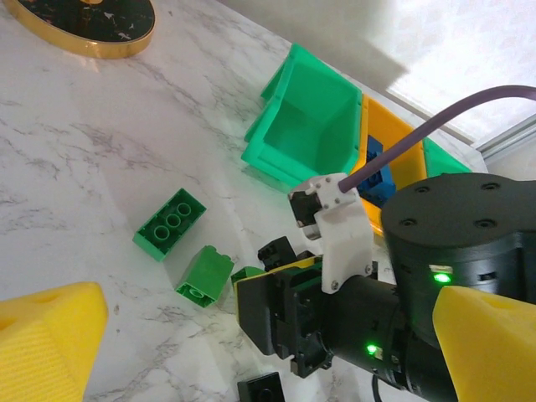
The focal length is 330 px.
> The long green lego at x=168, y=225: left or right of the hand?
Left
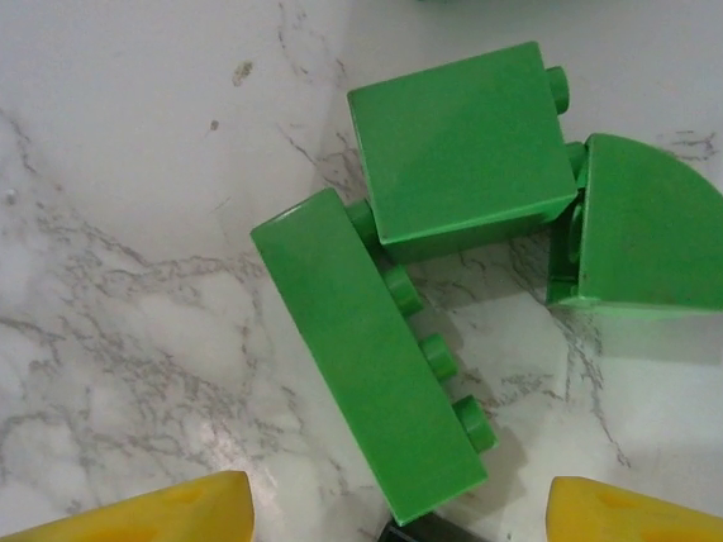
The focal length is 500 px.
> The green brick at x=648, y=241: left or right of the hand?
Right
